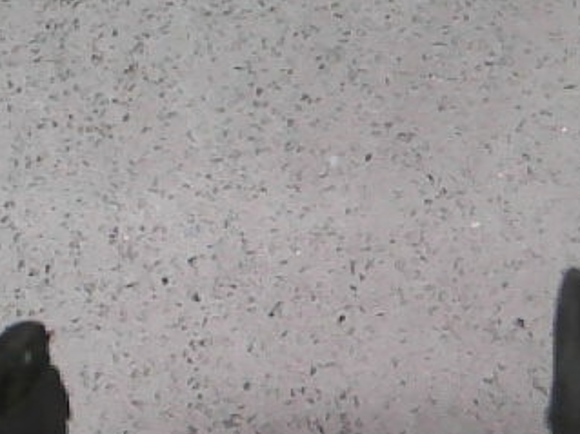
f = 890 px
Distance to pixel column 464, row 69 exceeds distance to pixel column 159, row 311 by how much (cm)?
roughly 4.5cm

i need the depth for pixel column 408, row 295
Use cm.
roughly 26.5cm

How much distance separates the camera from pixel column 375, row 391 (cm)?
roughly 25.3cm

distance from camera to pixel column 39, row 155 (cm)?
roughly 26.9cm

